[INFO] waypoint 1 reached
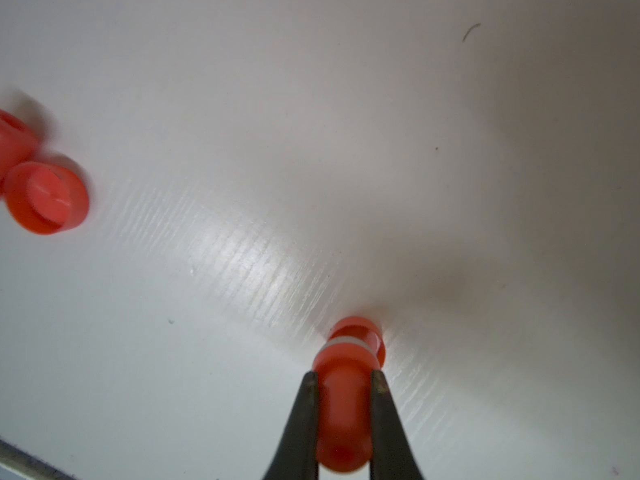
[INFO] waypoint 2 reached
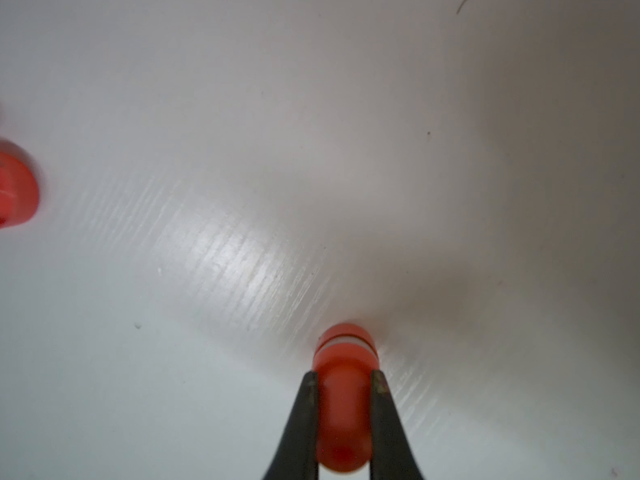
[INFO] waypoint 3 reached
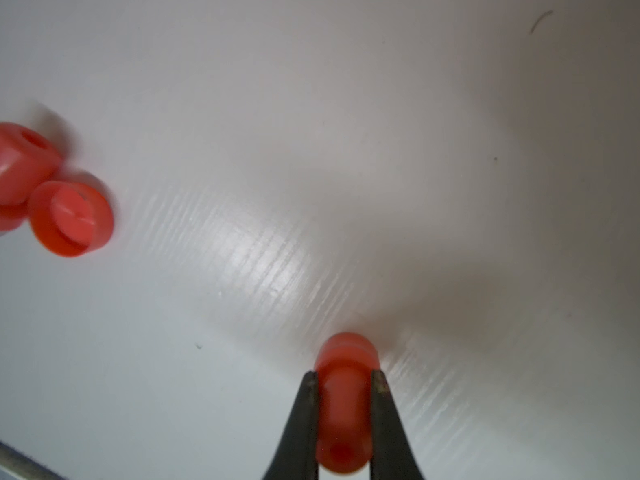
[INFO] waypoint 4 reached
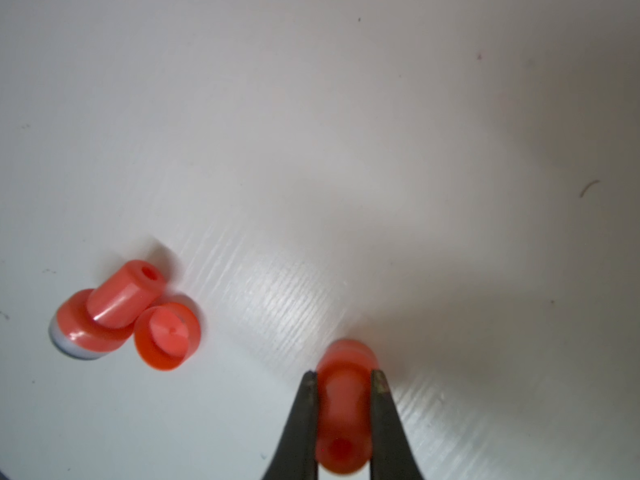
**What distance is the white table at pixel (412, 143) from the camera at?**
The white table at pixel (412, 143) sits 0.096 m from the camera.

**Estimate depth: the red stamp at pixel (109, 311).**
The red stamp at pixel (109, 311) has a depth from the camera of 0.108 m.

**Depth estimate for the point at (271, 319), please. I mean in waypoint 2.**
The point at (271, 319) has a depth from the camera of 0.116 m.

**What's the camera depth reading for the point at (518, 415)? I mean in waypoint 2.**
The distance from the camera to the point at (518, 415) is 0.122 m.

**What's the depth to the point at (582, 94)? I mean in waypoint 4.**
The camera is separated from the point at (582, 94) by 0.085 m.

